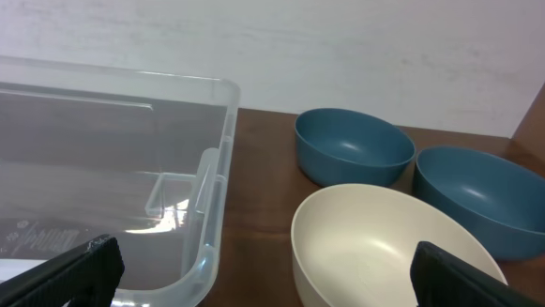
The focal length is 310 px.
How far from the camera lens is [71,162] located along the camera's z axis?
37.9 centimetres

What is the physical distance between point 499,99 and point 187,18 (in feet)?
2.062

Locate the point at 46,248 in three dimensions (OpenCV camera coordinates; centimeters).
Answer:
(-21.1, 8.9, 27.4)

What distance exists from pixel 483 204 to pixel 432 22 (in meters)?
0.323

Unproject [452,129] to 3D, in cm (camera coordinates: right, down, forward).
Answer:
(38.3, -5.2, 65.7)

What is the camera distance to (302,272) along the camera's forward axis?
0.219 meters

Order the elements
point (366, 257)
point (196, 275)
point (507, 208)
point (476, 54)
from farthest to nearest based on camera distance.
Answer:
point (476, 54) > point (507, 208) > point (366, 257) > point (196, 275)

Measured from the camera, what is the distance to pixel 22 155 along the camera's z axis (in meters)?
0.372

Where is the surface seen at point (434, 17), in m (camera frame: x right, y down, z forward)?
(0.285, -0.239, 0.540)

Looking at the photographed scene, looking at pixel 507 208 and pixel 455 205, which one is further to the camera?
pixel 507 208

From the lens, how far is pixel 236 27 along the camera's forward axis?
0.526 meters

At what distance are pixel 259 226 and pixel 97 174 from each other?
0.215 metres

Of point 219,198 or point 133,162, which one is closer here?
point 219,198

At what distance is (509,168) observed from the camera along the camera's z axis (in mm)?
417

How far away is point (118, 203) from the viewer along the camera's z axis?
33.6 centimetres

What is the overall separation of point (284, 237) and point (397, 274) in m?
0.117

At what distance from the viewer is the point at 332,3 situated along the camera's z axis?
0.519 meters

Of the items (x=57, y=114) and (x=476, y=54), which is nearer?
(x=57, y=114)

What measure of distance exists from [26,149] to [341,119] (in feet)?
1.464

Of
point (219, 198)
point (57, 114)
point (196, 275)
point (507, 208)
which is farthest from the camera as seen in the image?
point (507, 208)

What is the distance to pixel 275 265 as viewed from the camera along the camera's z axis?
0.301m

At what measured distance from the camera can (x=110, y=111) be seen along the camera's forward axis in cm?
35.4

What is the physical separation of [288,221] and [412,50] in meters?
0.417
